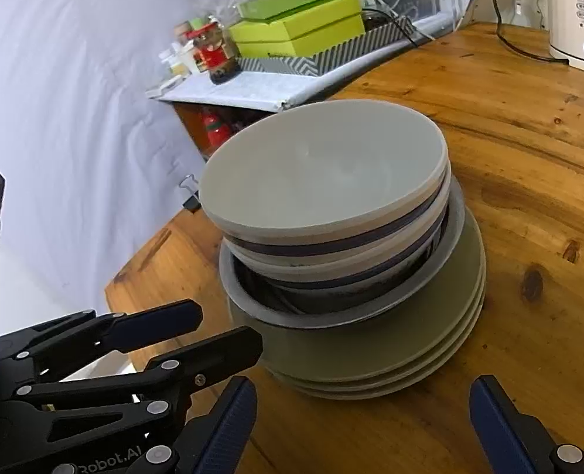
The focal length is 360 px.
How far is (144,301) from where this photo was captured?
307 millimetres

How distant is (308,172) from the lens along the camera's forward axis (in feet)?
0.59

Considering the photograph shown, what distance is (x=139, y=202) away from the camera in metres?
1.13

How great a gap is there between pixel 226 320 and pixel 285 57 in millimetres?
487

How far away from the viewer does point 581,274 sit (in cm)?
16.1

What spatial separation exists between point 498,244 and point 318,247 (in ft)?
0.47

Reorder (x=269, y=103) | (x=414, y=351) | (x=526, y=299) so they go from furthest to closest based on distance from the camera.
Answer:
(x=269, y=103) > (x=526, y=299) > (x=414, y=351)

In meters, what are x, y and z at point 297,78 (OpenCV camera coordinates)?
(0.000, -0.262, 0.555)

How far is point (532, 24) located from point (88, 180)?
3.955 ft

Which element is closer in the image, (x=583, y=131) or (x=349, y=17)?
(x=583, y=131)

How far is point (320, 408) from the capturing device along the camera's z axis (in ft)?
0.58

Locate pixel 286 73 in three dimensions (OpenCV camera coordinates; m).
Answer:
(-0.020, -0.289, 0.592)

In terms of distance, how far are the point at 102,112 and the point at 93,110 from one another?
0.03m

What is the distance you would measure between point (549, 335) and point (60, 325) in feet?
0.87

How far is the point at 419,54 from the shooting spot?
470 mm

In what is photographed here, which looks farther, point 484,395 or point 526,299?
point 526,299

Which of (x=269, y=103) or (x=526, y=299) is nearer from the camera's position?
(x=526, y=299)

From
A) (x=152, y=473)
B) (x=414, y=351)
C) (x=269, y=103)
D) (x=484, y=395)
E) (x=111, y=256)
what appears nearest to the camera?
(x=152, y=473)

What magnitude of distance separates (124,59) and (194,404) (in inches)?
41.83

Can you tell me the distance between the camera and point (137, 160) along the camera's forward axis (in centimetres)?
107.5

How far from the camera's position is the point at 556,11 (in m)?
0.31

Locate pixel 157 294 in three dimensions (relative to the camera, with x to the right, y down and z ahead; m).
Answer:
(-0.121, 0.047, 0.304)

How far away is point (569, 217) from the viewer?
19.1 cm
